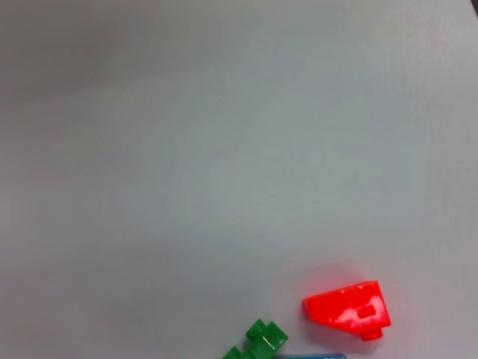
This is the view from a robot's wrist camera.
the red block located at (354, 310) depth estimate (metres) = 0.190
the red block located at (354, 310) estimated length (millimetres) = 27
